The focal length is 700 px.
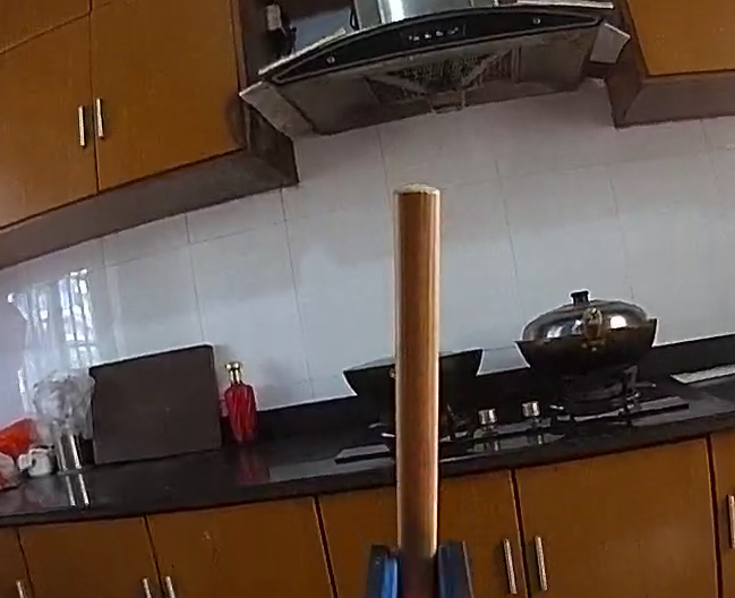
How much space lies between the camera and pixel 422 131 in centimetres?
183.7

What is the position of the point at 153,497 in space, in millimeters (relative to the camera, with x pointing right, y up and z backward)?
(-445, -397, -1350)

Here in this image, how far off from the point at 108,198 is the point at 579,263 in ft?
3.909

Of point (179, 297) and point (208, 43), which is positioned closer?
point (208, 43)

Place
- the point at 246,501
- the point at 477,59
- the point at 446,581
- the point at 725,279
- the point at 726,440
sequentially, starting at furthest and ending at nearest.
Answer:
the point at 725,279 → the point at 477,59 → the point at 246,501 → the point at 726,440 → the point at 446,581

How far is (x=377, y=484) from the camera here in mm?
1241

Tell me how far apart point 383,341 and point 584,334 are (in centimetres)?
60.4

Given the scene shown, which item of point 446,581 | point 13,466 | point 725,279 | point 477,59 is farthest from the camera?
point 13,466

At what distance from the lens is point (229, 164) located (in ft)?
5.299

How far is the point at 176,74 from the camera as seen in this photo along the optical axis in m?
1.582

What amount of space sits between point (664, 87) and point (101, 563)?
1.612 m

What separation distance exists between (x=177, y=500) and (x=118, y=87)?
39.37 inches

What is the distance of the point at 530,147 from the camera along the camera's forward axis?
177.8cm

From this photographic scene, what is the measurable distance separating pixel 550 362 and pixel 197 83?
1.024 meters

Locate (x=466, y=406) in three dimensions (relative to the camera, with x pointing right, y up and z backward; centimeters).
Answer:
(21.3, -23.1, -149.6)

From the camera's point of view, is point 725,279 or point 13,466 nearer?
point 725,279

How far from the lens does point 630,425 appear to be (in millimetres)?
1192

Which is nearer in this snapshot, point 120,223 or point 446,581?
point 446,581

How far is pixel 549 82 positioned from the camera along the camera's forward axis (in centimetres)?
169.3

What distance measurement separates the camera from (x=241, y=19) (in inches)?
63.29

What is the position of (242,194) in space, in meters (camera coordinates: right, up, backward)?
(-0.338, 0.288, -1.872)

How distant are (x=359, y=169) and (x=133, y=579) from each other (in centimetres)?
116.8

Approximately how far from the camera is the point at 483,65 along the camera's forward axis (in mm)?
1537
